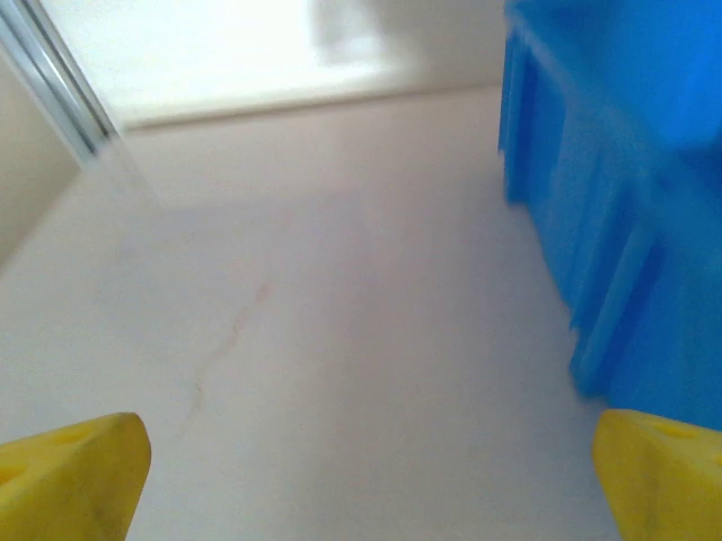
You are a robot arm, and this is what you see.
### The surface at column 617, row 362 and the surface at column 253, row 438: which of them is farther from the lens? Tell me briefly.
I think the surface at column 253, row 438.

### Depth-wise, the surface at column 150, row 236 or the surface at column 438, row 335: which comes first? Tell me briefly.
The surface at column 438, row 335, I think.

### distance camera the surface at column 174, row 98
Tell me briefly.
The depth is 46.2 centimeters.

